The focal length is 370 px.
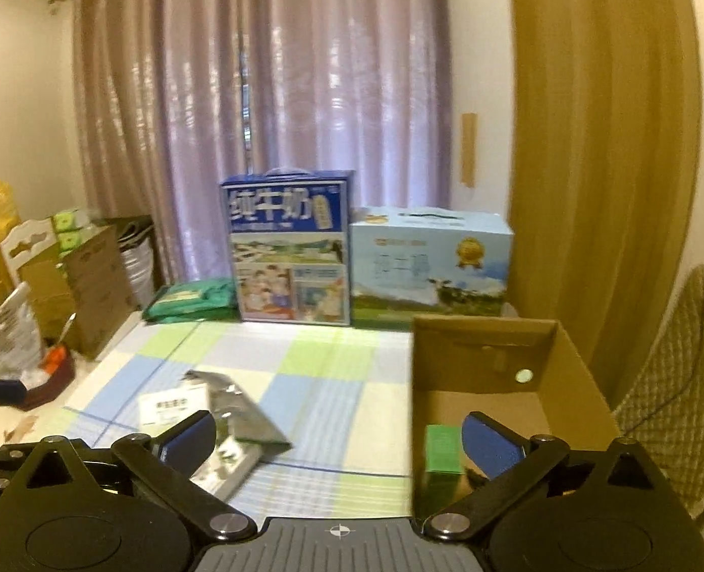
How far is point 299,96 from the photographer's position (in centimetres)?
140.5

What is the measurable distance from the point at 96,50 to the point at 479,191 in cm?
191.6

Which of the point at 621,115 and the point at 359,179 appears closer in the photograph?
the point at 621,115

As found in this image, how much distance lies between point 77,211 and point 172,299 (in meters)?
0.933

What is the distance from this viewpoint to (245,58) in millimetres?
1308

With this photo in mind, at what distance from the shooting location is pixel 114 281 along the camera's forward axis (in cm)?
131.0

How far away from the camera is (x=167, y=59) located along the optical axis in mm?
1318

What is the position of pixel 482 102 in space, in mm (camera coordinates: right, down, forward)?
(340, -486, 865)

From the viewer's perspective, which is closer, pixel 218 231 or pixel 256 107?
pixel 256 107

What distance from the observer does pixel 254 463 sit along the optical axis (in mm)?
423

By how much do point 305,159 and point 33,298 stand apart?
121.1 centimetres

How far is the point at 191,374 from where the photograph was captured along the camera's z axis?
1.649 ft

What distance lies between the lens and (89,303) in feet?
3.664

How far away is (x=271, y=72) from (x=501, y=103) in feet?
3.381

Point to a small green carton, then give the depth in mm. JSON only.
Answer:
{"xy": [442, 449], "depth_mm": 301}

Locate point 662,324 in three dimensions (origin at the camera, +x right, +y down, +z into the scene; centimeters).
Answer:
(81.4, 7.4, 73.6)

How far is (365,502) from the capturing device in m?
0.374
